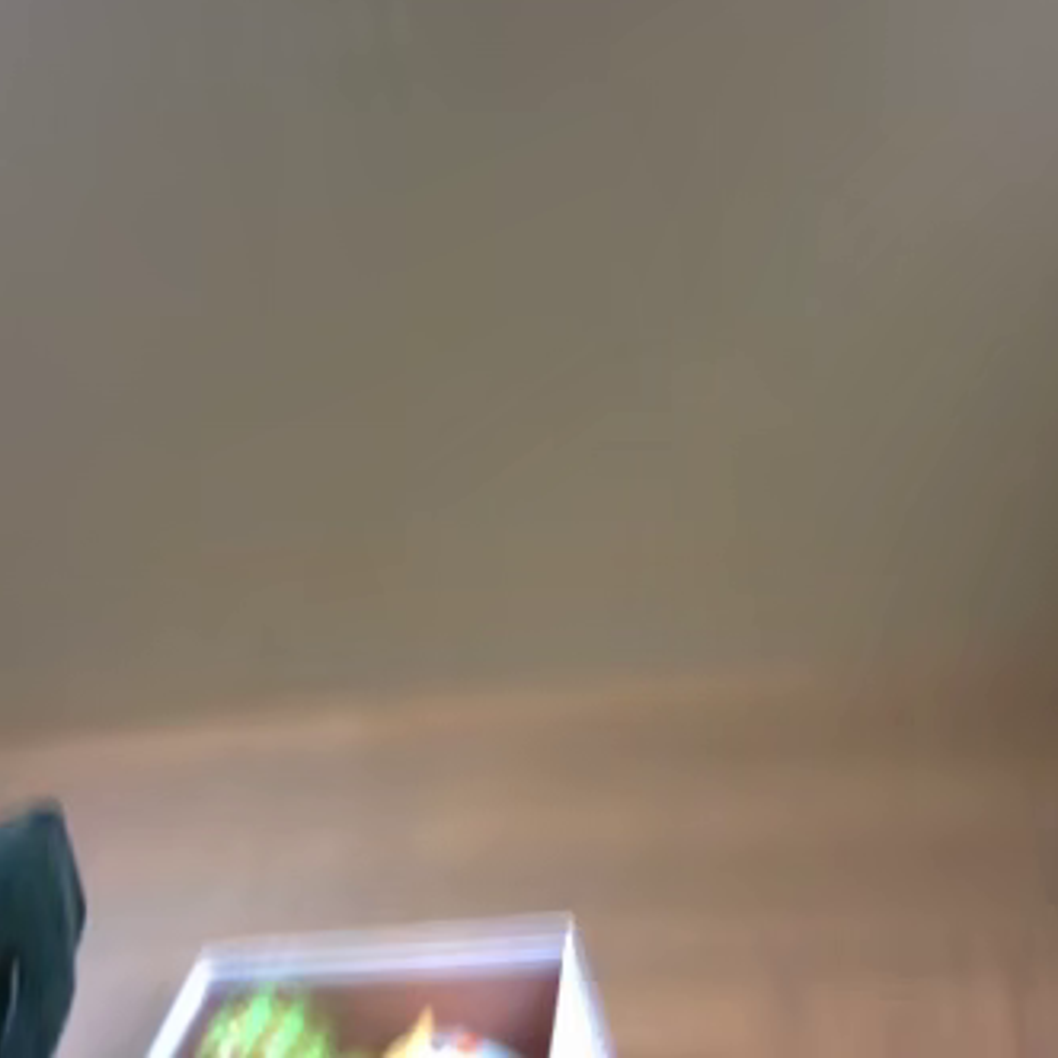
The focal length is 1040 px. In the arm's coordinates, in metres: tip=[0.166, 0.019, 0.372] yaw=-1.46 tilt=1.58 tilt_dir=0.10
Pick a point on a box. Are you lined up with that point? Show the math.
Box: pixel (500, 976)
Where the gripper would land if lowered vertically: below the picture
Error right in the picture ~ -0.118 m
Error up in the picture ~ 0.277 m
Picture right, in the arm's axes = (cos(yaw), sin(yaw)) = (cos(-1.46), sin(-1.46)) = (0.111, -0.994)
Picture up, in the arm's axes = (-sin(yaw), cos(yaw)) = (0.994, 0.111)
Move = error right * picture right + error up * picture up = -0.118 * (0.111, -0.994) + 0.277 * (0.994, 0.111) = (0.262, 0.148) m
Goal = tip + move = (0.166, 0.019) + (0.262, 0.148) = (0.428, 0.167) m
Distance to move = sqrt(0.262**2 + 0.148**2) = 0.301 m
Lined up (within 0.02 m)? 0.301 >= 0.02, so no
